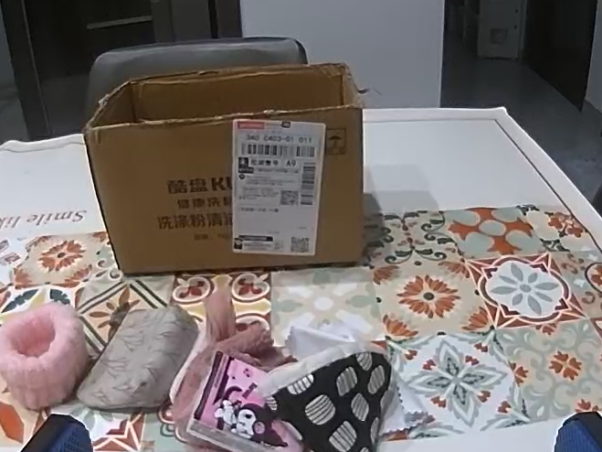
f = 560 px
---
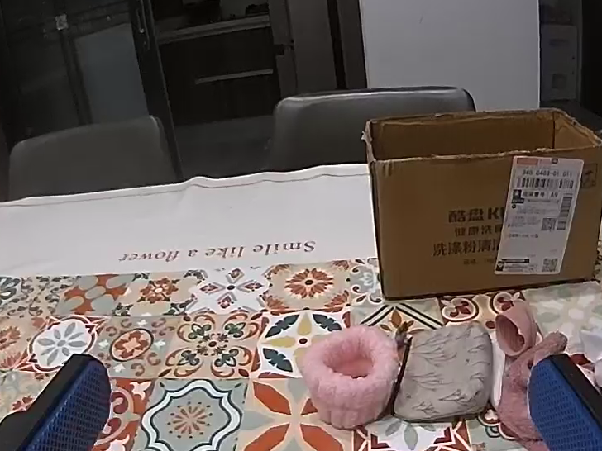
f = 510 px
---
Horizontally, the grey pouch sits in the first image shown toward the left.
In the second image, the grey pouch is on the right.
